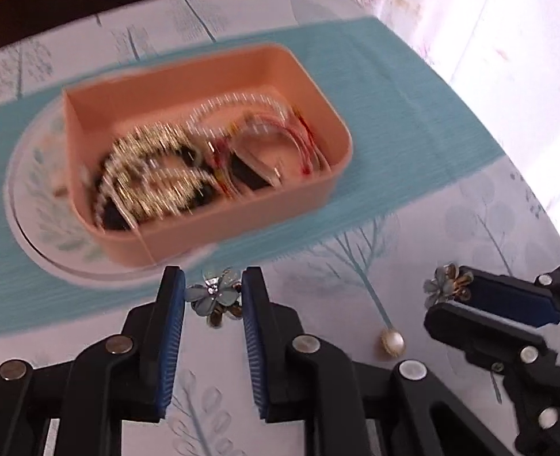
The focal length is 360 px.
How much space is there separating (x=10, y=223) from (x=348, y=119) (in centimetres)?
30.3

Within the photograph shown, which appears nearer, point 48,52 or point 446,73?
point 48,52

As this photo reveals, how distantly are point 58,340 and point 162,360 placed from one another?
0.17m

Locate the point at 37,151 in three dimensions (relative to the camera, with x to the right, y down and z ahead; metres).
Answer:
(-0.208, -0.062, 0.250)

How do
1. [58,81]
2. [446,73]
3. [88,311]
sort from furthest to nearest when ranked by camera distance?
1. [446,73]
2. [58,81]
3. [88,311]

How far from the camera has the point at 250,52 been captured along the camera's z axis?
272 mm

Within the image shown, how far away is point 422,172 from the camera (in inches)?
11.64

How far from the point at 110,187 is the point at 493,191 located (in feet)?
1.10

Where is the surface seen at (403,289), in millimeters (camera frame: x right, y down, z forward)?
(90, 46, 246)

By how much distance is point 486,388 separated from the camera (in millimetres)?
220

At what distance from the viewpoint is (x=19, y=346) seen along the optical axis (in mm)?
181

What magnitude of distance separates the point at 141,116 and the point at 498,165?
353 mm

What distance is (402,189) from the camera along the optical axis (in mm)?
283

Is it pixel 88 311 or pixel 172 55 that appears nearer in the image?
pixel 88 311

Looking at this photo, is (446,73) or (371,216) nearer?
(371,216)

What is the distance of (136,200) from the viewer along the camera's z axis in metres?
0.23

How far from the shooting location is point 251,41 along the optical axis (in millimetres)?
347

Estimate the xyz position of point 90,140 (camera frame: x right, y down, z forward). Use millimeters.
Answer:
(-155, -70, 256)

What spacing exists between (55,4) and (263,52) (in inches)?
33.81

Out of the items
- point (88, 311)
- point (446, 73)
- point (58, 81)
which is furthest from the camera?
point (446, 73)

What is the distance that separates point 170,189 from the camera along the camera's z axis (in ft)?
0.78

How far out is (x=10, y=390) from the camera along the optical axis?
0.173 ft

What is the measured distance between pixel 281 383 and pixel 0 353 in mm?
217
